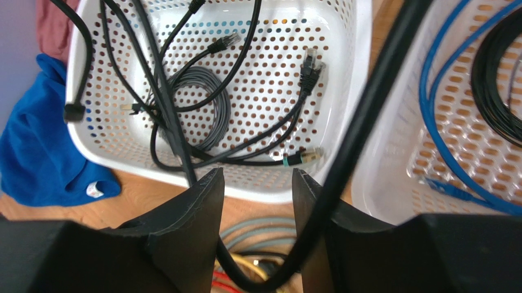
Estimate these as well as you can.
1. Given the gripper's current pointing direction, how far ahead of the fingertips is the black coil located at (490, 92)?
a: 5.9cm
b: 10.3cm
b
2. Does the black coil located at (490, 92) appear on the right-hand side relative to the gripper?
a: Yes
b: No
a
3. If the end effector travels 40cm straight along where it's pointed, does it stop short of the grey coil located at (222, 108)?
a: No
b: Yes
a
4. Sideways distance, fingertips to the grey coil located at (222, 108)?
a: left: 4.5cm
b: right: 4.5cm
a
